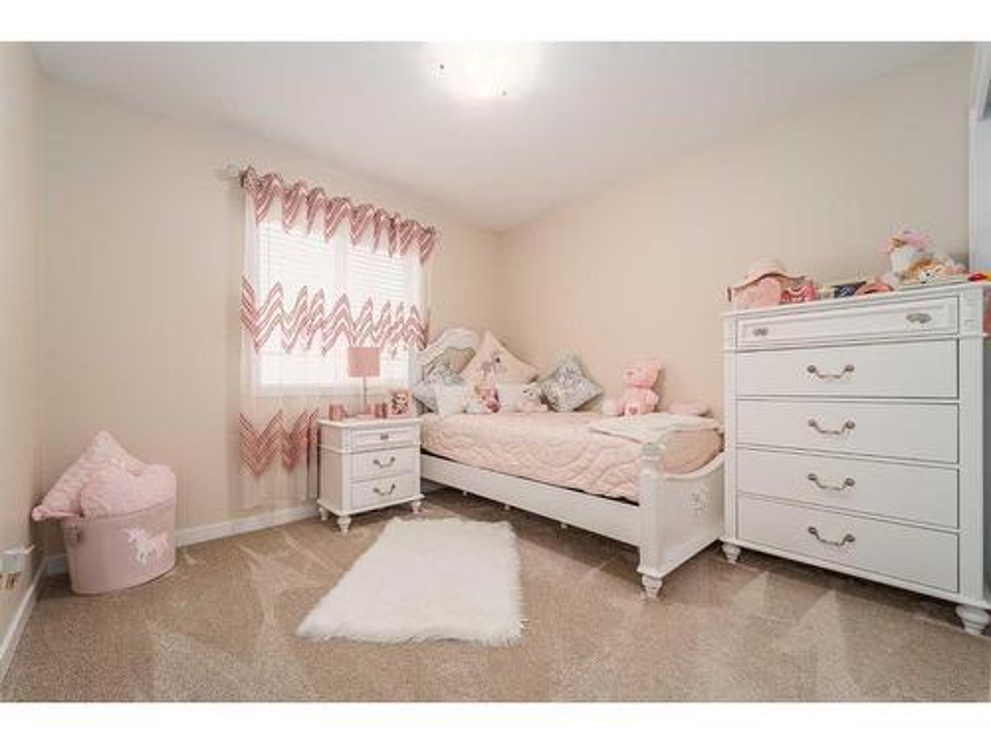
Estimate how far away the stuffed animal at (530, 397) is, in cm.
337.2
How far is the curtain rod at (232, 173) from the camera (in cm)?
251.2
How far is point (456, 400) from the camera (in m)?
3.205
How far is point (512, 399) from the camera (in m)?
3.342
